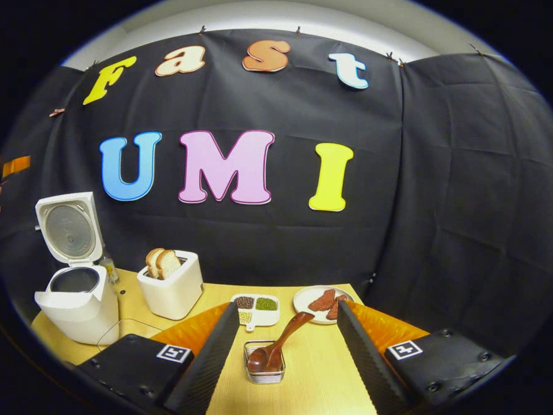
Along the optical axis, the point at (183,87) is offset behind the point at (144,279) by 0.21 m.
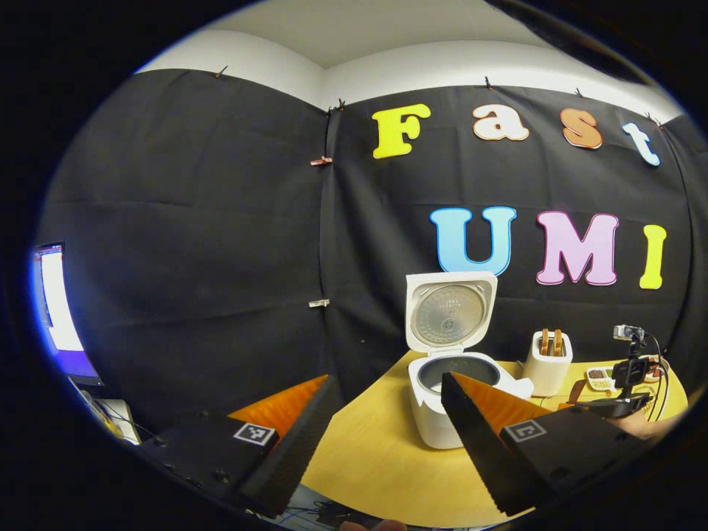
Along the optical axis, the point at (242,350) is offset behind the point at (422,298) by 0.20 m.
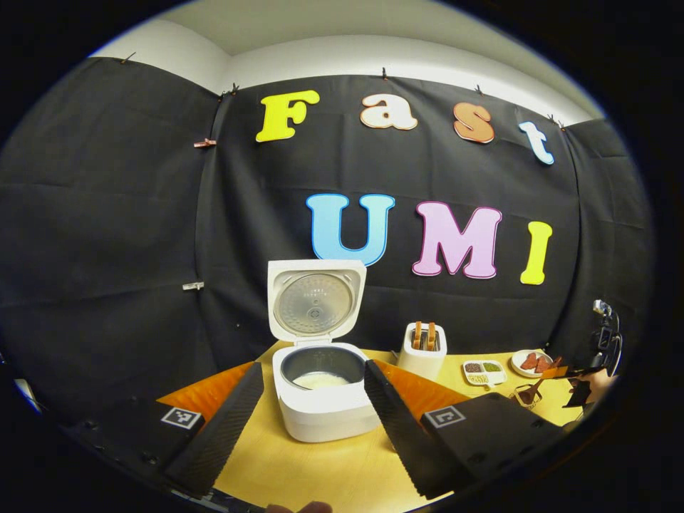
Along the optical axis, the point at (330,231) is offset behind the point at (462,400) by 0.78 m.
